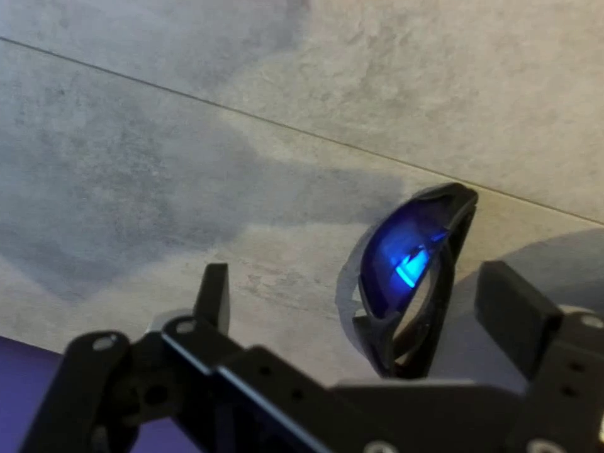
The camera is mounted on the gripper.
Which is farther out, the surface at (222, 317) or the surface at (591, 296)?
surface at (591, 296)
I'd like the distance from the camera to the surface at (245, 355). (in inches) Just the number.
4
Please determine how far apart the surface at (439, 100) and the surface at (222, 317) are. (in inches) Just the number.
6
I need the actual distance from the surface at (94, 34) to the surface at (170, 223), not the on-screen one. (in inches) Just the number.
4
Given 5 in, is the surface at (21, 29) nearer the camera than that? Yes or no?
No
